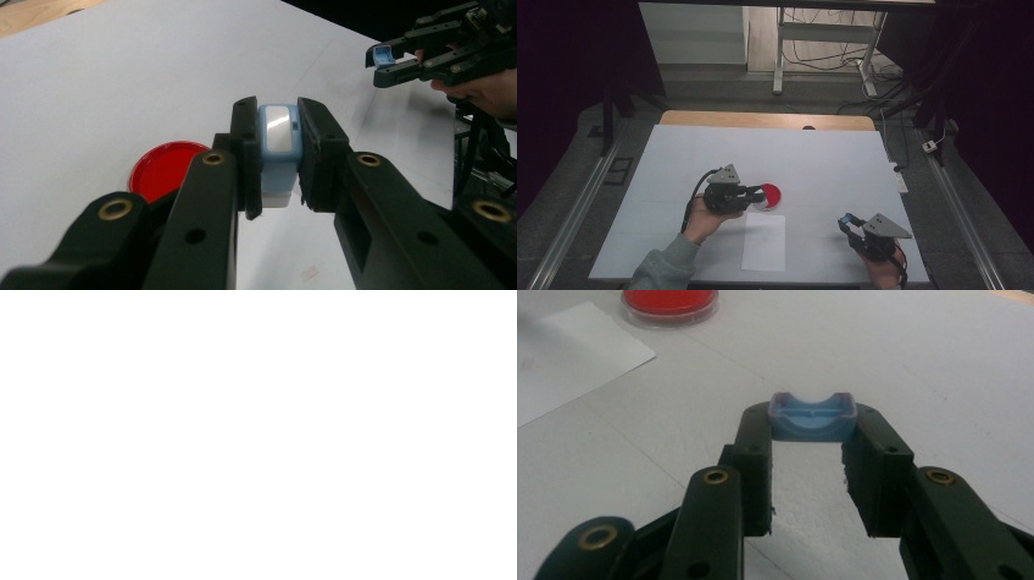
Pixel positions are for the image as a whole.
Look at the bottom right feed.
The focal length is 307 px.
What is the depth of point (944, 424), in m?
0.199
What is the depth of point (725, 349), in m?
0.233
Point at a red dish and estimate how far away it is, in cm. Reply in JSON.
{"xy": [669, 293], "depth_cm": 25.9}
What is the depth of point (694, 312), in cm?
24.8
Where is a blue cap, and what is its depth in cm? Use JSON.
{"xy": [810, 417], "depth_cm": 8.1}
